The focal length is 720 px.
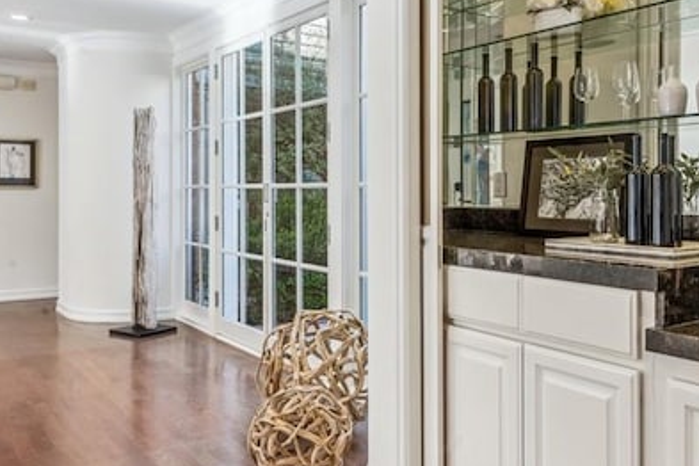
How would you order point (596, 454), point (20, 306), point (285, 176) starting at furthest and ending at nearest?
point (20, 306) > point (285, 176) > point (596, 454)

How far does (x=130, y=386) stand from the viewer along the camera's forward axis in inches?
166

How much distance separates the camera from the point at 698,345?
1.55m

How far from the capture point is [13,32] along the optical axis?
237 inches

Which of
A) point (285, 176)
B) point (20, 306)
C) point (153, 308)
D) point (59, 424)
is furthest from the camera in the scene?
point (20, 306)

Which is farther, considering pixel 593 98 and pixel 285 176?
pixel 285 176

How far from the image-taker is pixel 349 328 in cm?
339

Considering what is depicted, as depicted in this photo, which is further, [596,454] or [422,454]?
[422,454]

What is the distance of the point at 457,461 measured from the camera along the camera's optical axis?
2197 mm

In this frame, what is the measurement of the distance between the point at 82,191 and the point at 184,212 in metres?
0.94

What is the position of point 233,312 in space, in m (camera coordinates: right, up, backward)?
(-0.86, -0.59, -5.37)

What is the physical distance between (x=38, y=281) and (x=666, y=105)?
277 inches

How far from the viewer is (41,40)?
6.32 metres

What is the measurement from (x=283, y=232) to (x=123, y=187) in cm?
239

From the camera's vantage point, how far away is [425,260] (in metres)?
2.25

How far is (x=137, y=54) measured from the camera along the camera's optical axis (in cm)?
629

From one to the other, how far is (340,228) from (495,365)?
6.93ft

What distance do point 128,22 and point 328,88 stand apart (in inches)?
91.5

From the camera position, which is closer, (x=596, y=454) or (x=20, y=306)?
(x=596, y=454)

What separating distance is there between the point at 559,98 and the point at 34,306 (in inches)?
240

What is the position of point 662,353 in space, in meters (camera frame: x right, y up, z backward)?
(0.72, -0.27, -1.63)

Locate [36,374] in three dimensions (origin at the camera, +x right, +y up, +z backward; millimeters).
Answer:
(-1929, -870, -4509)

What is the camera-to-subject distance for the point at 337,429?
272 cm
